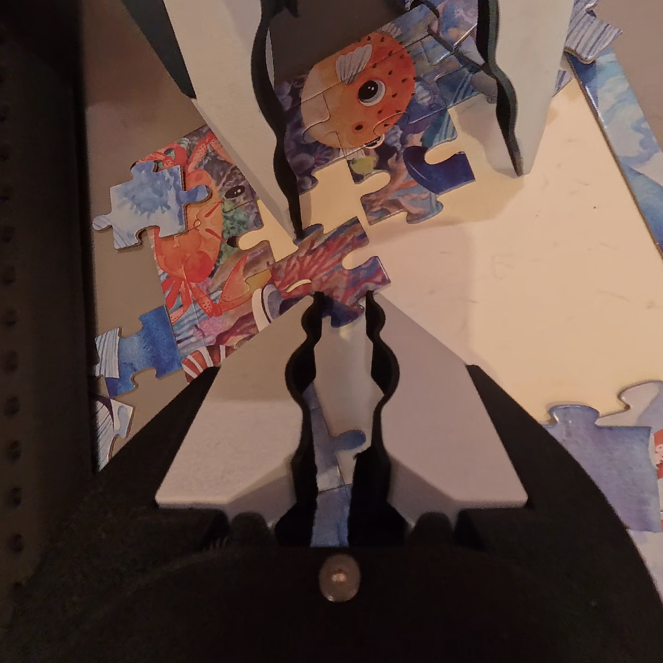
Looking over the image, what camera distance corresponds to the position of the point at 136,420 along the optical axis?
187mm

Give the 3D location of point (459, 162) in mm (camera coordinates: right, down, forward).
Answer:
(54, -70, 146)

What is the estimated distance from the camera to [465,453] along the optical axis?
0.231ft

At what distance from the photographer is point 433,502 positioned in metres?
0.065

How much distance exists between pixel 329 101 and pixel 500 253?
4.09 inches

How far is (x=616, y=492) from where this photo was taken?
0.400 feet

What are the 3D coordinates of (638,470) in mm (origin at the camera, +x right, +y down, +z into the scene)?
(107, 48, 120)

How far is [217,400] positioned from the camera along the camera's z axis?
0.275 feet

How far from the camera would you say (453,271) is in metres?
0.144

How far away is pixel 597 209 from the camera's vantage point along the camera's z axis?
130 mm

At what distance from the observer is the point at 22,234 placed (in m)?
0.188

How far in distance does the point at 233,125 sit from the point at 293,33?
0.320ft

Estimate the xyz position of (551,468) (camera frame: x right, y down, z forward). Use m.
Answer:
(0.043, 0.026, 0.067)

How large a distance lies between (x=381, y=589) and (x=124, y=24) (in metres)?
0.285

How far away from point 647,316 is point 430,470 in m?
0.115

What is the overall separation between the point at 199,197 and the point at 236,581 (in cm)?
17.1

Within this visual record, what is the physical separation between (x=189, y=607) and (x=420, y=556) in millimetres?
32

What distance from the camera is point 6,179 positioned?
0.635ft
